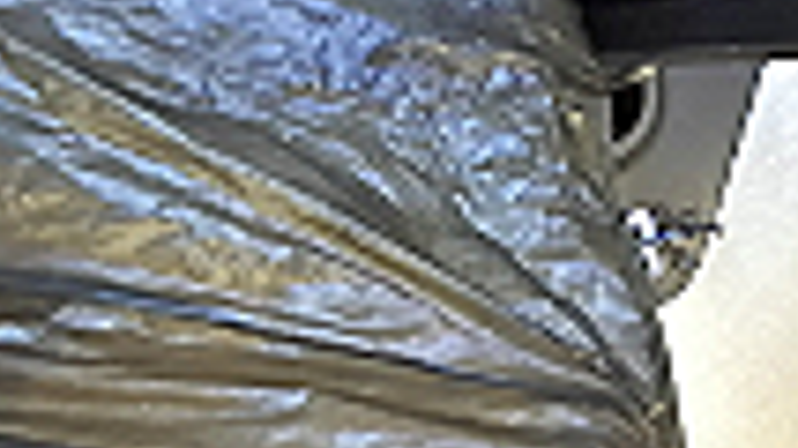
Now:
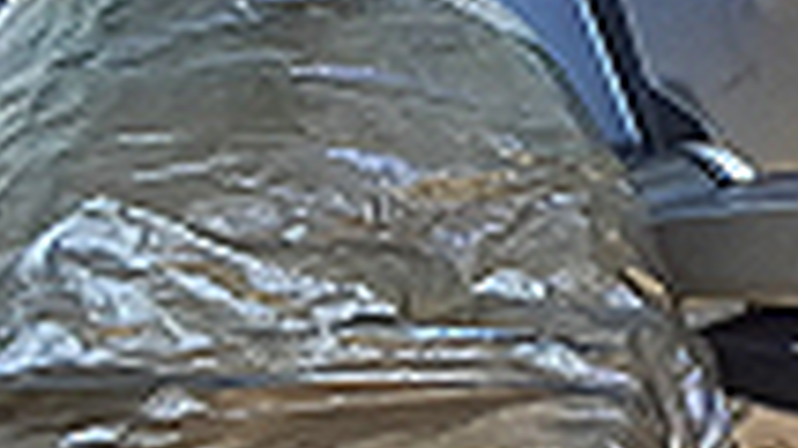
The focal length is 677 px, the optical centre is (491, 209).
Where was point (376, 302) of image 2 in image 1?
out of view
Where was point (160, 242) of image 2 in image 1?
out of view
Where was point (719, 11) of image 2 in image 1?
out of view
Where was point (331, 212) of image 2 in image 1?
out of view
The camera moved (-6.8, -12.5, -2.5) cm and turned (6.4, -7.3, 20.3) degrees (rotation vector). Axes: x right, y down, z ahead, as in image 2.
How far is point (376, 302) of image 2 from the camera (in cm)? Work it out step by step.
Match in image 1: out of view, so can't triangulate
Estimated depth ≈ 13.7 cm
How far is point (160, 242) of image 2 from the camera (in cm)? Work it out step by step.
Match in image 1: out of view, so can't triangulate
Estimated depth ≈ 13.4 cm
